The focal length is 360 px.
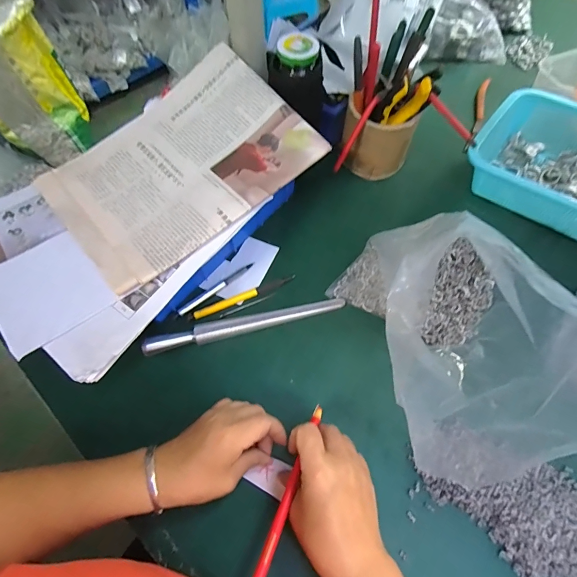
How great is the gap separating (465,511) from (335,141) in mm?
485

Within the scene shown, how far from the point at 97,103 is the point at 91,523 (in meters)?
1.955

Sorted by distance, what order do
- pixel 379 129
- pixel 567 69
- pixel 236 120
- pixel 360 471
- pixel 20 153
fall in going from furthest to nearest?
pixel 20 153
pixel 567 69
pixel 379 129
pixel 236 120
pixel 360 471

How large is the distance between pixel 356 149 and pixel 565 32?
0.729m

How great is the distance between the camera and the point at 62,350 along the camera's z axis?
0.339 metres

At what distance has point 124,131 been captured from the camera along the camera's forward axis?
453 mm

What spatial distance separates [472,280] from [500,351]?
10.8 cm

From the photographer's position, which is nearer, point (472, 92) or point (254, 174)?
point (254, 174)

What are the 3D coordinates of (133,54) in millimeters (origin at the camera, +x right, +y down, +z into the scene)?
(-736, -1108, 1725)

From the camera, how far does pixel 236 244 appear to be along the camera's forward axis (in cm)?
48.8

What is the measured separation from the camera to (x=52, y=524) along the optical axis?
10.73 inches

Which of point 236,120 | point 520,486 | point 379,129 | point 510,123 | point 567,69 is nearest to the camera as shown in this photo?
point 520,486

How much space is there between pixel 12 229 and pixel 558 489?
640mm

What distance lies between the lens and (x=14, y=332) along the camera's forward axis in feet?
1.131

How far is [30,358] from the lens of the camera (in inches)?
13.24

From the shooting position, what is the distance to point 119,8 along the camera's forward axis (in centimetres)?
160.3

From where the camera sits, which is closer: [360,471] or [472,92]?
[360,471]

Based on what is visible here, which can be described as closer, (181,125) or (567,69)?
(181,125)

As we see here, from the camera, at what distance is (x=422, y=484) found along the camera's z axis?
0.358 metres

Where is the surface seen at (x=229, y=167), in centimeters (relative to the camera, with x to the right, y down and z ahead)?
(-6.9, -14.2, 42.4)

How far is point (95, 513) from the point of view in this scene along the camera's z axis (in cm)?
28.5

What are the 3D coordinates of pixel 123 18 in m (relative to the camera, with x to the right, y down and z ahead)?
(-0.745, -1.223, 1.651)

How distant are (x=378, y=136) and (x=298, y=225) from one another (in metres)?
0.160
